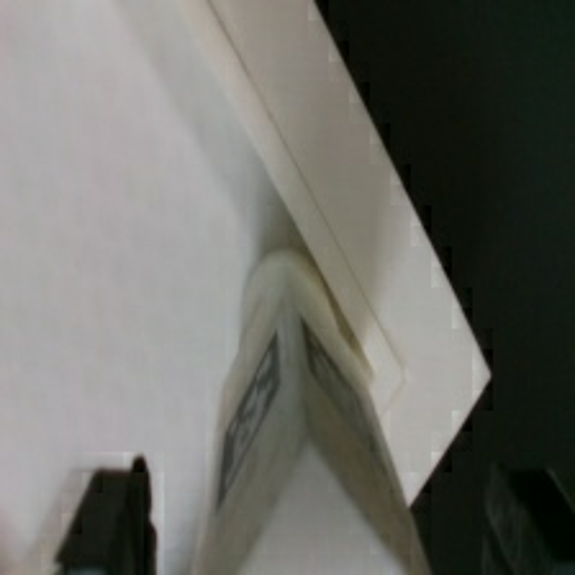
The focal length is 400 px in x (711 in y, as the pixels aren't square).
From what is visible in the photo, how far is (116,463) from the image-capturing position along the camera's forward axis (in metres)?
0.155

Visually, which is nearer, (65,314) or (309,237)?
(309,237)

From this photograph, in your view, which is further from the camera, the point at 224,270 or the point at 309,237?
the point at 224,270

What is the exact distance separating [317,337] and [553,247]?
4.35 inches

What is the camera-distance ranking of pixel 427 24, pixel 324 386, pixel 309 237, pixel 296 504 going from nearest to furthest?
pixel 296 504, pixel 324 386, pixel 309 237, pixel 427 24

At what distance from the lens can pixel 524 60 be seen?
145 mm

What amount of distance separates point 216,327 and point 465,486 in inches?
4.25

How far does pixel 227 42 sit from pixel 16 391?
0.357 feet

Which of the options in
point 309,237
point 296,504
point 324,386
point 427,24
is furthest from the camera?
point 427,24

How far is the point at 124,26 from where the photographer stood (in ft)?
0.440

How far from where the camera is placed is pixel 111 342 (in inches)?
5.85

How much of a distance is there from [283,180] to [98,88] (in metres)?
0.068

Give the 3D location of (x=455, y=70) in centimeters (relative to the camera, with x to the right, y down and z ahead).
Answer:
(5.8, -4.2, 14.4)

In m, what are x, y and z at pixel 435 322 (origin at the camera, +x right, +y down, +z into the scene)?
(0.045, 0.007, 0.127)

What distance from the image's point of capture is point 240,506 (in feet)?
0.231

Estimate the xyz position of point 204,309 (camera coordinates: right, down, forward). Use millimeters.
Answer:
(-32, 5, 149)

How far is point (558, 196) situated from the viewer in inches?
6.04

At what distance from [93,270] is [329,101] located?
90 mm

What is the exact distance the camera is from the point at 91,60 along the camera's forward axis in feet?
0.442

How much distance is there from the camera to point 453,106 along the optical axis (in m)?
0.146

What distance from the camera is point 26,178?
0.139 metres

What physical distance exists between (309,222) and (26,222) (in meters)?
0.099

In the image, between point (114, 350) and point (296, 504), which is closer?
point (296, 504)
